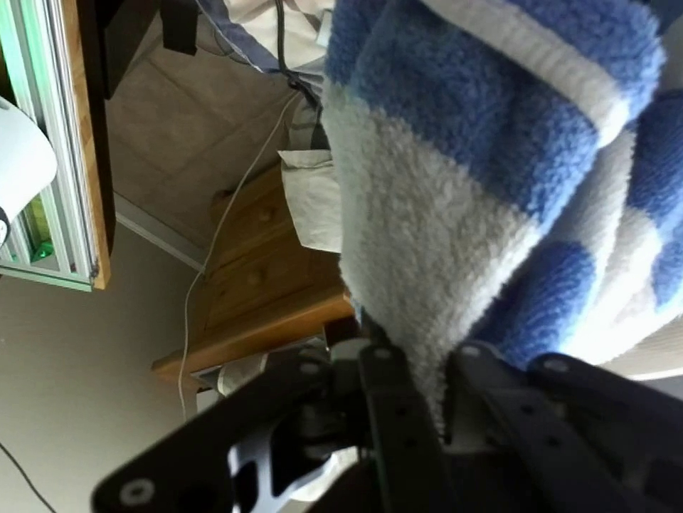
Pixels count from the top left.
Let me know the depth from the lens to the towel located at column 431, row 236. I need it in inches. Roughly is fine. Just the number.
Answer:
5
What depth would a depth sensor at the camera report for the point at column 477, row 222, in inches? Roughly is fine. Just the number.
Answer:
5
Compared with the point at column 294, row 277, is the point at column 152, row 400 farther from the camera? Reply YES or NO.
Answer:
YES
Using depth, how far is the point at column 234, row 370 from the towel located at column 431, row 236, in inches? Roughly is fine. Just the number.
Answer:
42
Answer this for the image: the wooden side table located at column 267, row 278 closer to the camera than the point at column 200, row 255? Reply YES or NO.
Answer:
YES
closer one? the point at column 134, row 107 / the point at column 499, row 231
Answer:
point at column 499, row 231
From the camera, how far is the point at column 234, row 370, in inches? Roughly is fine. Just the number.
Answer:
44
